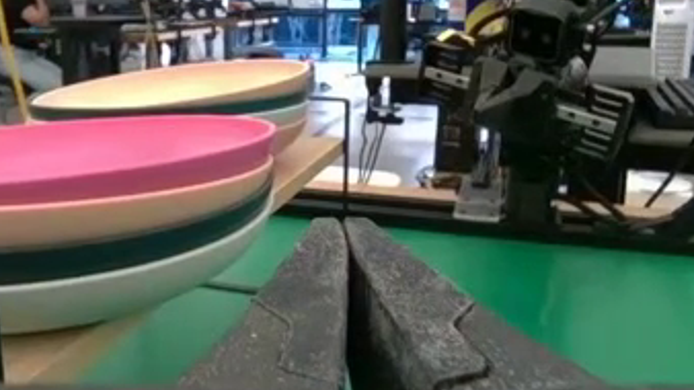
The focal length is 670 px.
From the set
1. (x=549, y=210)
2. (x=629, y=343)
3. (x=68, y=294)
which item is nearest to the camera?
(x=68, y=294)

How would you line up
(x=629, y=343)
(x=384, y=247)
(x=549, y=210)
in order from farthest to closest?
(x=549, y=210) > (x=629, y=343) > (x=384, y=247)

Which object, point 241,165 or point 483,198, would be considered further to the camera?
point 483,198

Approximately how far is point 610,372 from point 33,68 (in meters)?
4.560

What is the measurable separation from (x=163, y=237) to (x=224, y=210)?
26 mm

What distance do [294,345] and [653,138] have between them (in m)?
1.085

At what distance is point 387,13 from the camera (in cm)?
119.6

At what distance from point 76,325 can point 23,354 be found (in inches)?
0.88

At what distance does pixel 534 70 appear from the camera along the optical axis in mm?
583

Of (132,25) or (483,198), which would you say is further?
(132,25)

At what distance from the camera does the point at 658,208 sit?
0.847 metres

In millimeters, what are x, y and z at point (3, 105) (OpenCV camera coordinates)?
(-2509, -646, 4585)

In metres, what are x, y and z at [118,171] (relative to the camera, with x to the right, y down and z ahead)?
(-0.077, -0.008, 0.218)

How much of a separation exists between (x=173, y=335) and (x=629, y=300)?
402 mm

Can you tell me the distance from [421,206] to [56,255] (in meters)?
0.655

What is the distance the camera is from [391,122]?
4.107 feet

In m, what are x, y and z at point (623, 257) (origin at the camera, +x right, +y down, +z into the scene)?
(0.284, 0.063, 0.724)

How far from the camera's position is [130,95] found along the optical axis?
18.23 inches

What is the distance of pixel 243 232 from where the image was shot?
0.260 metres

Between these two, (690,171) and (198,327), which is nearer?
(198,327)

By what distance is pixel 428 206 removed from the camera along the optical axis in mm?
840

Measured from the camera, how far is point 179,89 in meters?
0.475

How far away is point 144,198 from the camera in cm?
21.9
